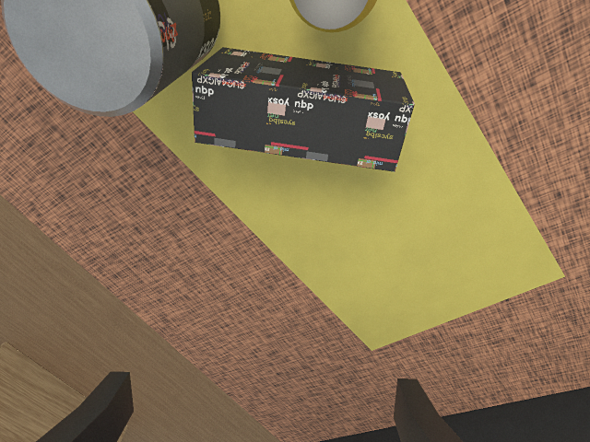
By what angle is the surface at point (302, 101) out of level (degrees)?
0

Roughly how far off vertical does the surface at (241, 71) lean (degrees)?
0

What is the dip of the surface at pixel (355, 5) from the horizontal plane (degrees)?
0

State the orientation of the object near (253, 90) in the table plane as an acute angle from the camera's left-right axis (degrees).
6

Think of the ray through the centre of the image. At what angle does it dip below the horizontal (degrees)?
55

